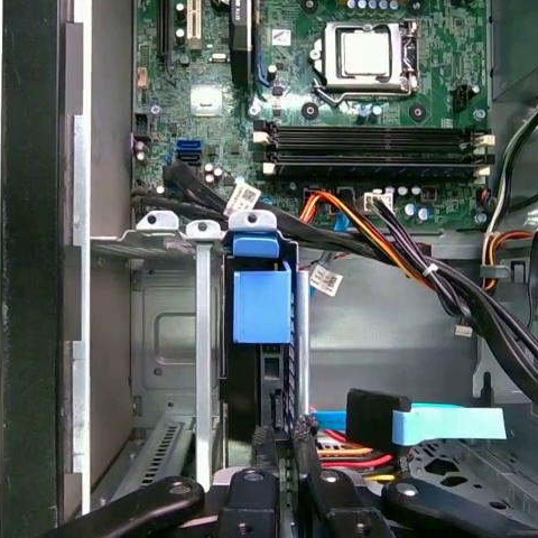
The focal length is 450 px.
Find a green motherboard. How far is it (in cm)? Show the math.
Pixel: (188, 98)
Opposite edges: (140, 116), (487, 116)
Size in the image = 487 - 140 = 347 px
Real size ≈ 23.6 cm
Depth = focal length * real size / size in the image = 450 * 23.6 / 347 = 30.6 cm
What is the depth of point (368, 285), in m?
0.319
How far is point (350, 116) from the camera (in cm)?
30.3
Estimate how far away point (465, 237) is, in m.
0.311
